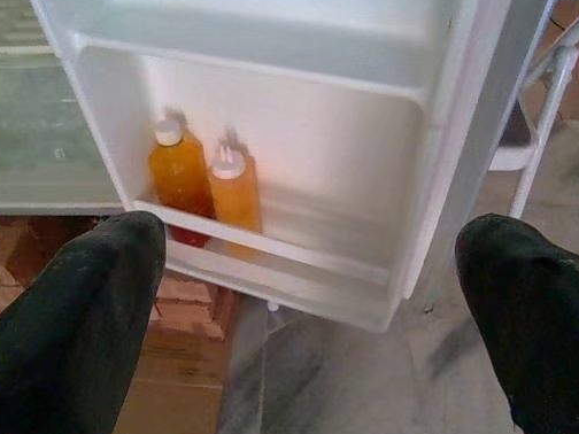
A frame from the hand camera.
(1) what is distance of the spot at (x=91, y=35) to the camera
Report lengths in inches. Digits only.
Solution: 16.0
(2) What's the camera's distance to the spot at (x=84, y=23) (inches)? Digits only.
Solution: 16.0
(3) distance from the spot at (x=182, y=111) to the spot at (x=0, y=285) (inches)? Digits only.
Solution: 21.0
(4) Please tell me the depth of the spot at (x=182, y=111) as seen from the camera. Report lengths in inches. Digits only.
Solution: 21.1
(5) The spot at (x=283, y=415) is how far from the camera (inches)? Digits only.
Solution: 31.7
(6) What's the depth to the spot at (x=233, y=311) (inches)? Digits only.
Solution: 35.6
(7) Between the spot at (x=283, y=415) and the spot at (x=84, y=23), what's the distance (inches)? Digits only.
Solution: 26.5
(8) From the viewpoint of this shot, is the spot at (x=0, y=285) under 50 in away?
Solution: Yep
